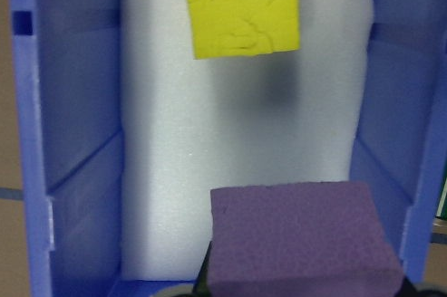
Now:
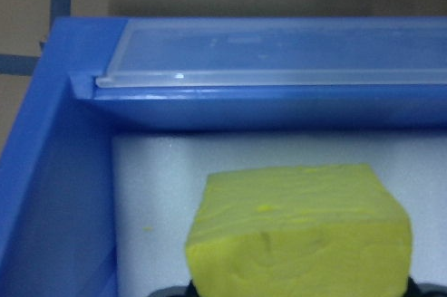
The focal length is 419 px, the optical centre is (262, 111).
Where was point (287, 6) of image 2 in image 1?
out of view
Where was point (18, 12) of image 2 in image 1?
out of view
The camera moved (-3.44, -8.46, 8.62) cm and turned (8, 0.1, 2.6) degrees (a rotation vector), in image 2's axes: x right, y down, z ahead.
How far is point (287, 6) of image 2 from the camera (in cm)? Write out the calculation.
In image 1: out of view, so can't triangulate
Depth by eye ≈ 22.6 cm
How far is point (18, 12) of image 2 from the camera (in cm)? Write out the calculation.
In image 1: out of view, so can't triangulate
Depth by eye ≈ 22.2 cm
